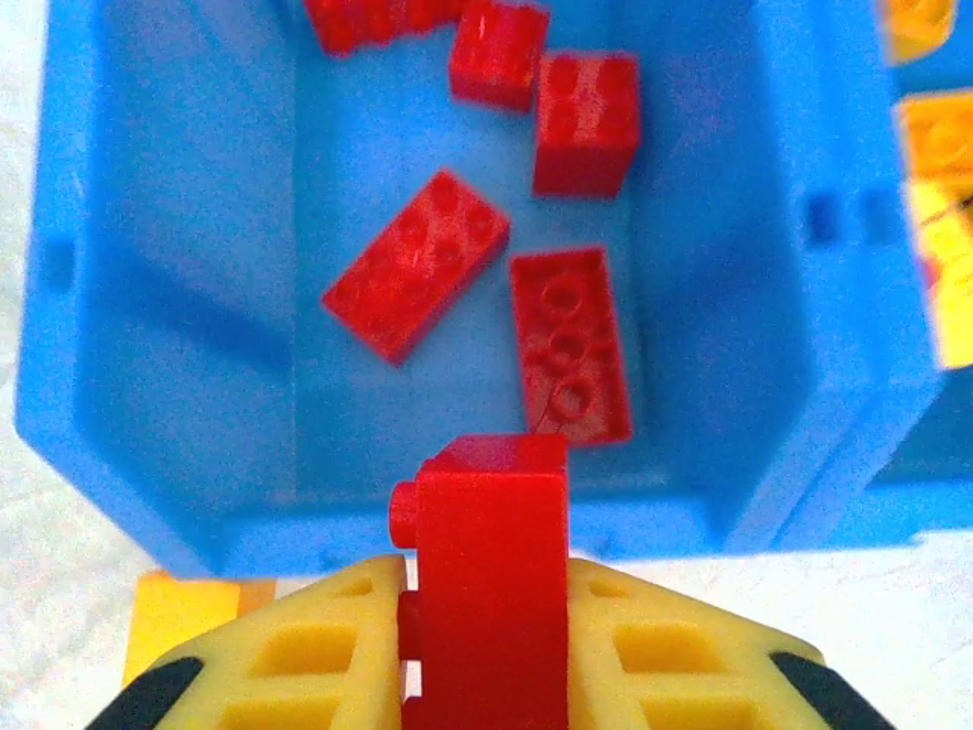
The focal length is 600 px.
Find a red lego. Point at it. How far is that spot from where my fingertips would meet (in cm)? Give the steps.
Where the fingertips would meet: pixel (483, 593), depth ≈ 9.3 cm
Red lego: pixel (490, 516), depth ≈ 7.2 cm
Forward = object depth − fingertip depth = 7.2 − 9.3 = -2.1 cm
Right of the fingertips ≈ 0.1 cm
Down from the fingertips ≈ -1.7 cm
Straight-line distance = √(forward² + right² + down²) = √((-2.1)² + 0.1² + (-1.7)²) = 2.7 cm
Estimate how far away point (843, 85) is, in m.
0.110
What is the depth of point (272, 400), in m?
0.196
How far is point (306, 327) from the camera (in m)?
0.217
